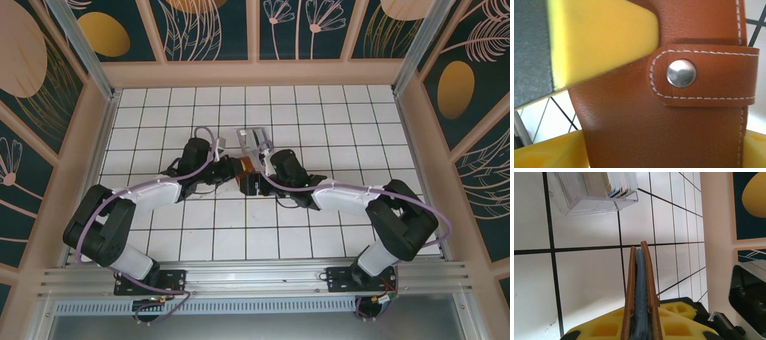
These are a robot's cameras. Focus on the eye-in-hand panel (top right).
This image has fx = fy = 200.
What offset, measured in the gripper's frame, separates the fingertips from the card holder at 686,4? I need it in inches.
It needs 0.4 in right, 2.4 in up and 0.3 in forward.

